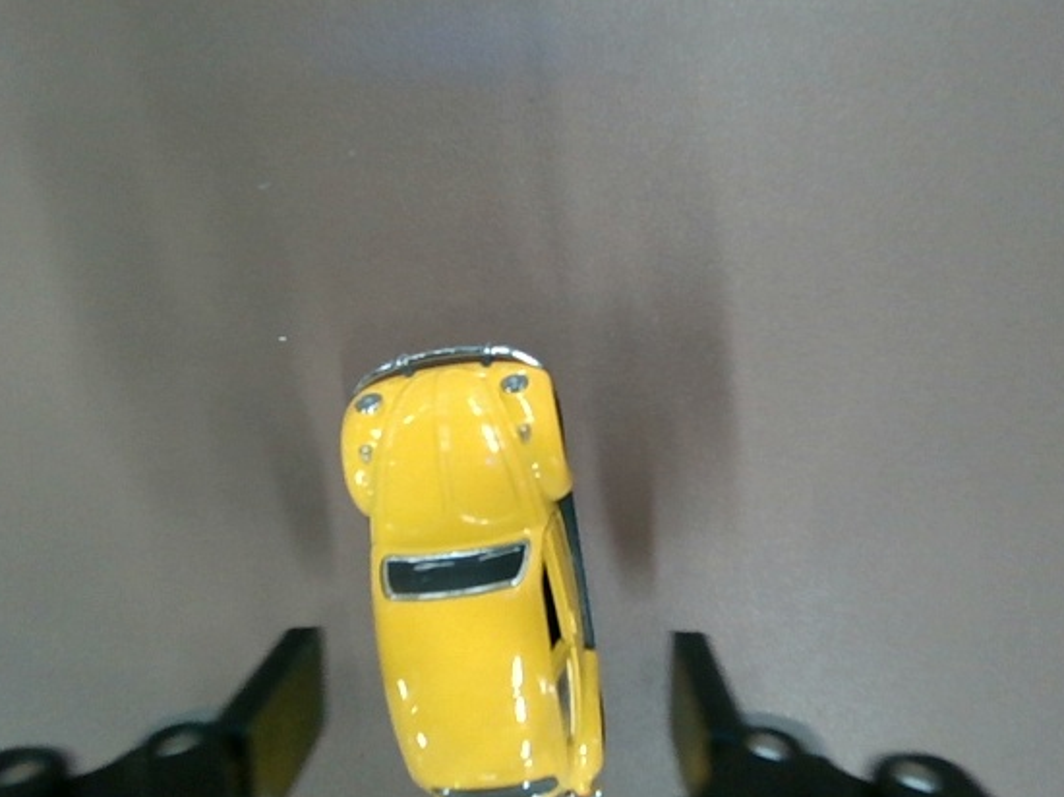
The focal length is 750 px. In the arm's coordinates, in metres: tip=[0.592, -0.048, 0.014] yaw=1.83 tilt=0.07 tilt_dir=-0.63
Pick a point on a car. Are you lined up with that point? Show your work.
Car: pixel (474, 589)
Where the gripper would land: (503, 660)
Offset right in the picture ≈ -0.003 m
Offset up in the picture ≈ 0.025 m
Picture right, in the arm's axes = (cos(yaw), sin(yaw)) = (cos(1.83), sin(1.83)) = (-0.256, 0.967)
Picture up, in the arm's axes = (-sin(yaw), cos(yaw)) = (-0.967, -0.256)
Move = offset right × picture right + offset up × picture up = -0.003 × (-0.256, 0.967) + 0.025 × (-0.967, -0.256) = (-0.023, -0.009) m
Goal = tip + move = (0.592, -0.048) + (-0.023, -0.009) = (0.569, -0.057) m
Length of the move = √((-0.023)² + (-0.009)²) = 0.025 m
Lined up (within 0.02 m)? 0.025 ≥ 0.02, so no
